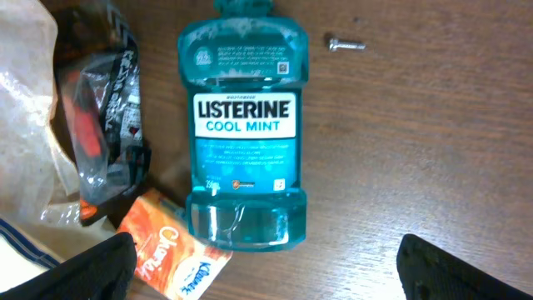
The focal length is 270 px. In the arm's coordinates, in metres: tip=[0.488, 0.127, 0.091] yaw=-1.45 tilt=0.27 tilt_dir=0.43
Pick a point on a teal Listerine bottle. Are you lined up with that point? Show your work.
Teal Listerine bottle: at (243, 50)
Where the gripper would land: (273, 191)
Gap right in the picture ≈ -0.016 m
Gap up in the picture ≈ 0.076 m
Picture right, in the arm's axes = (cos(yaw), sin(yaw)) = (cos(-1.45), sin(-1.45)) = (0.121, -0.993)
Picture up, in the arm's axes = (-sin(yaw), cos(yaw)) = (0.993, 0.121)
Move = gap right × picture right + gap up × picture up = -0.016 × (0.121, -0.993) + 0.076 × (0.993, 0.121) = (0.074, 0.025) m
Goal = tip + move = (0.488, 0.127) + (0.074, 0.025) = (0.562, 0.152) m
Length of the move = √(0.074² + 0.025²) = 0.078 m
Lined up (within 0.02 m)? 0.078 ≥ 0.02, so no
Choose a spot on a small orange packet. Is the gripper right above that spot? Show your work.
Small orange packet: at (180, 265)
Where the gripper would land: (273, 191)
Gap right in the picture ≈ -0.062 m
Gap up in the picture ≈ -0.057 m
Picture right, in the arm's axes = (cos(yaw), sin(yaw)) = (cos(-1.45), sin(-1.45)) = (0.121, -0.993)
Picture up, in the arm's axes = (-sin(yaw), cos(yaw)) = (0.993, 0.121)
Move = gap right × picture right + gap up × picture up = -0.062 × (0.121, -0.993) + (-0.057) × (0.993, 0.121) = (-0.064, 0.055) m
Goal = tip + move = (0.488, 0.127) + (-0.064, 0.055) = (0.424, 0.182) m
Length of the move = √((-0.064)² + 0.055²) = 0.084 m
Lined up (within 0.02 m)? 0.084 ≥ 0.02, so no
